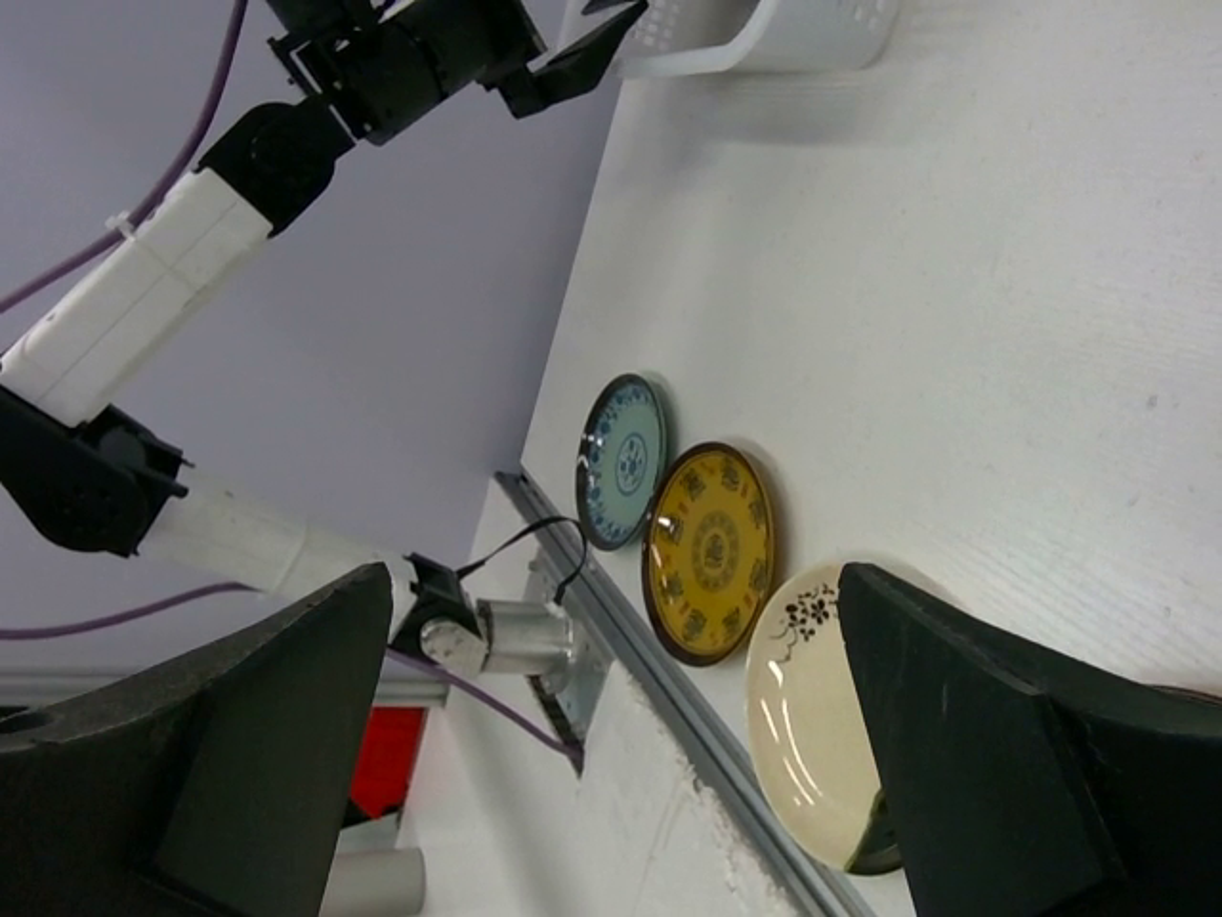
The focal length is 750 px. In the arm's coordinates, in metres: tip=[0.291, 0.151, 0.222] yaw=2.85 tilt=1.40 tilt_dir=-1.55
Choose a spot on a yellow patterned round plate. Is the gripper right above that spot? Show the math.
Yellow patterned round plate: at (711, 539)
Where the gripper would land: (1212, 646)
Gap right in the picture ≈ -0.280 m
Gap up in the picture ≈ 0.107 m
Picture right, in the arm's axes = (cos(yaw), sin(yaw)) = (cos(2.85), sin(2.85)) = (-0.958, 0.287)
Picture up, in the arm's axes = (-sin(yaw), cos(yaw)) = (-0.287, -0.958)
Move = gap right × picture right + gap up × picture up = -0.280 × (-0.958, 0.287) + 0.107 × (-0.287, -0.958) = (0.238, -0.183) m
Target = tip + move = (0.291, 0.151) + (0.238, -0.183) = (0.529, -0.032) m
Distance to move = √(0.238² + (-0.183)²) = 0.300 m
Lined up (within 0.02 m)? 0.300 ≥ 0.02, so no
